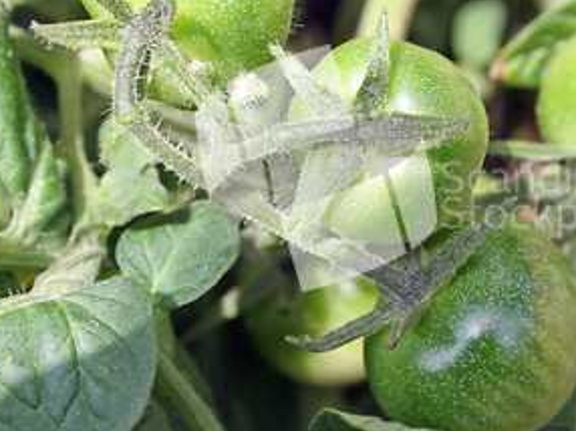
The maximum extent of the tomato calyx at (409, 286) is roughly 3.5 cm.
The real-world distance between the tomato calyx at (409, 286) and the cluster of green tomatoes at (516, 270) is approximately 1.6 cm.
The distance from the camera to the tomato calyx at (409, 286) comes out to 16.6 cm.
